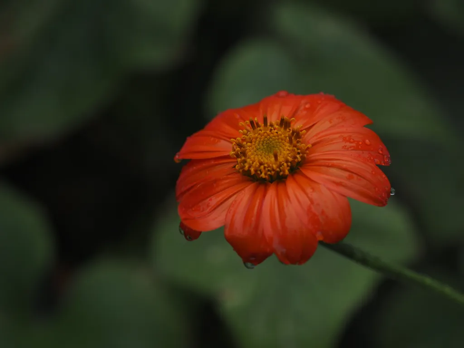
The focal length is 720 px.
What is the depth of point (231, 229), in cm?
20.2
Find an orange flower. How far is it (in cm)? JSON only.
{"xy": [280, 175], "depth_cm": 22.3}
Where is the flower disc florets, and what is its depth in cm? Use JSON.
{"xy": [269, 149], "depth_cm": 23.0}
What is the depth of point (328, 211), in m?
0.199
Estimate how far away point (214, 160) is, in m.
0.229
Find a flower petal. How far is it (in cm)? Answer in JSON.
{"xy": [349, 176], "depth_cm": 20.7}
